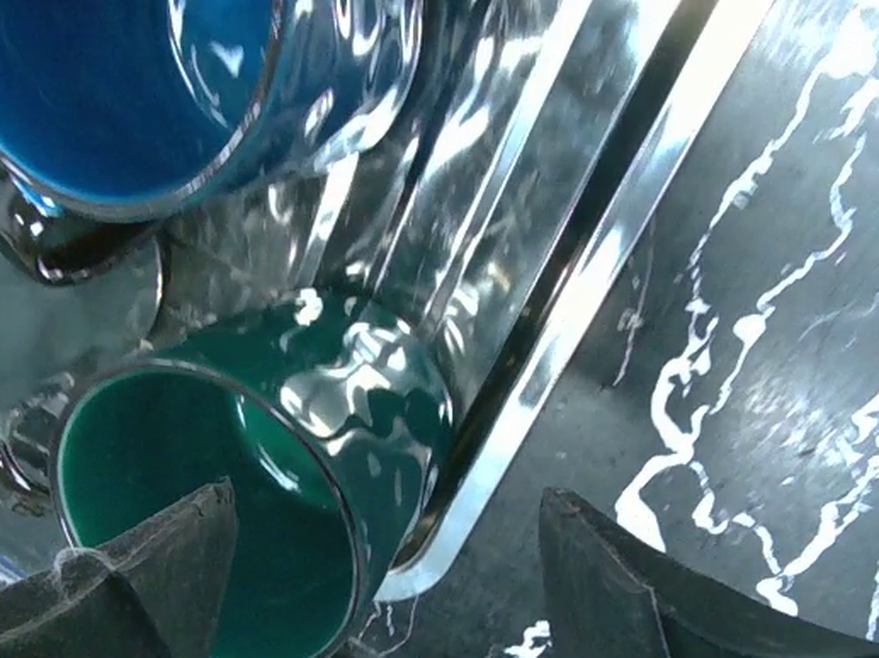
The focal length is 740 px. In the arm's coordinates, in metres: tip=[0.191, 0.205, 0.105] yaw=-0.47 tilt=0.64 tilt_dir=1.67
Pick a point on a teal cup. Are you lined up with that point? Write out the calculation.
Teal cup: at (294, 405)
Spot straight below the gripper: (498, 377)
Offset right in the image ≈ -0.026 m
Offset up in the image ≈ 0.012 m (as if seen from straight overhead; perspective puts the point's pixel below the landing spot)
Image right, in the arm's axes = (cos(yaw), sin(yaw)) = (cos(-0.47), sin(-0.47)) = (0.892, -0.453)
Image up, in the arm's axes = (-sin(yaw), cos(yaw)) = (0.453, 0.892)
Move = offset right × image right + offset up × image up = -0.026 × (0.892, -0.453) + 0.012 × (0.453, 0.892) = (-0.018, 0.022) m
Goal = tip + move = (0.191, 0.205) + (-0.018, 0.022) = (0.173, 0.227) m
Distance to move = √((-0.018)² + 0.022²) = 0.028 m
Lined up (within 0.02 m)? 0.028 ≥ 0.02, so no
